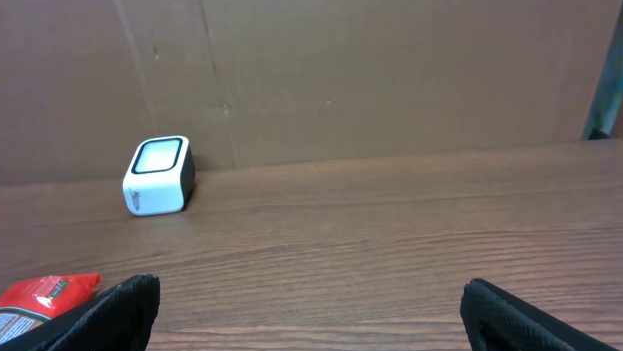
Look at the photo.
Is the surface at (158, 247) nearer than 22cm to the camera or not? True or false?

False

Are the camera and the surface at (521, 302) separated by more than 18cm? True or false?

False

Can you tell how far the surface at (571, 48) is from the camera? (Unit: centimeters)

55cm

the surface at (505, 112) vs the surface at (133, 237), which is further away

The surface at (505, 112)

